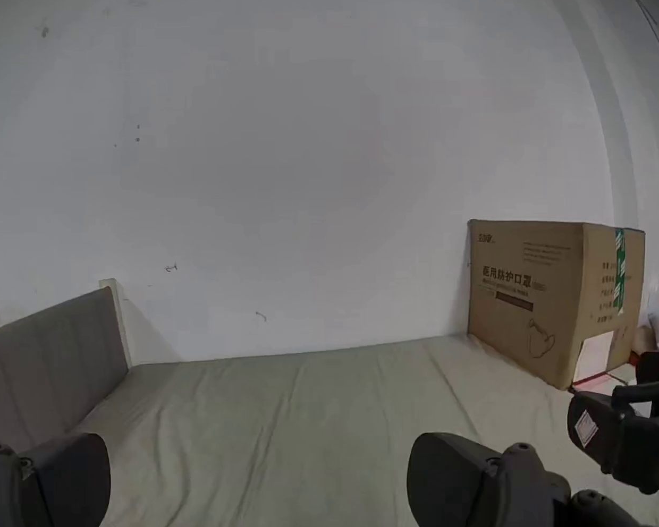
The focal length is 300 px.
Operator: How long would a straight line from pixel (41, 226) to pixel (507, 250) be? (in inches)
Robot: ~75.5 inches
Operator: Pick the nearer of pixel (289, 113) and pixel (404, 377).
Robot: Pixel (404, 377).
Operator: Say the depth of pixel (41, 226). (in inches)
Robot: The camera is 35.5 inches from pixel (41, 226).
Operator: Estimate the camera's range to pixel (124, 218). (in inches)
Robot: Maybe 38.9 inches.
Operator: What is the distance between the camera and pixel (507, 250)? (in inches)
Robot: 41.0 inches or so.
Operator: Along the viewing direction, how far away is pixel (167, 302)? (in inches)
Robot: Roughly 41.4 inches.
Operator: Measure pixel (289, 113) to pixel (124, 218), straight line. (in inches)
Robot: Close to 30.0 inches.
